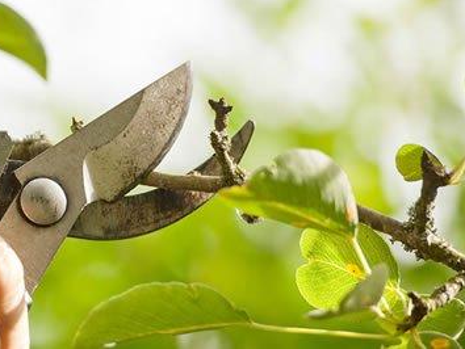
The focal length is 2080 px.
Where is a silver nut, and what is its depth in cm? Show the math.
Location: (44, 201)
Endpoints: (28, 183), (58, 219)
Apparent size = sqrt((58 - 28)^2 + (219 - 183)^2) = 47 px
Physical size ≈ 1.7 cm
Distance = focal length * physical size / apparent size = 2080 * 1.7 / 47 = 75.2 cm
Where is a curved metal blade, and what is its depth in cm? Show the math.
Location: (99, 164)
Endpoints: (15, 248), (188, 75)
Apparent size = sqrt((188 - 15)^2 + (248 - 75)^2) = 245 px
Physical size ≈ 8.9 cm
Distance = focal length * physical size / apparent size = 2080 * 8.9 / 245 = 75.6 cm
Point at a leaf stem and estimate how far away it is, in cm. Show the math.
Location: (319, 332)
Endpoints: (247, 324), (393, 337)
Apparent size = sqrt((393 - 247)^2 + (337 - 324)^2) = 147 px
Physical size ≈ 4.8 cm
Distance = focal length * physical size / apparent size = 2080 * 4.8 / 147 = 67.9 cm
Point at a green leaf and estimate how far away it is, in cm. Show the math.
Location: (300, 193)
Endpoints: (222, 190), (355, 202)
Apparent size = sqrt((355 - 222)^2 + (202 - 190)^2) = 134 px
Physical size ≈ 4.2 cm
Distance = focal length * physical size / apparent size = 2080 * 4.2 / 134 = 65.2 cm
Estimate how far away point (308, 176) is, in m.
0.650
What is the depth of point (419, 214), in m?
0.684
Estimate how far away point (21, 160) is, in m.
0.776
